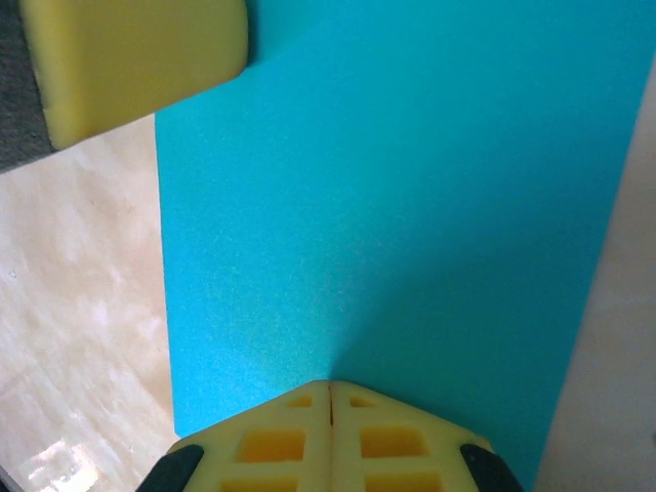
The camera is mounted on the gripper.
> Distance, the flat paper at 410,205 to the point at 326,374? Measure in mm.
about 44 mm
> Between the point at 49,92 and the point at 326,374, which is at greater depth?
the point at 326,374
> how far away is the flat paper at 410,205 from the camera in this shot
Measure in mm.
about 70 mm
> please estimate depth for the point at 324,175
Measure in mm.
about 78 mm
> How far is the point at 333,228 from me, looking through this camera? Measure in mm.
about 80 mm
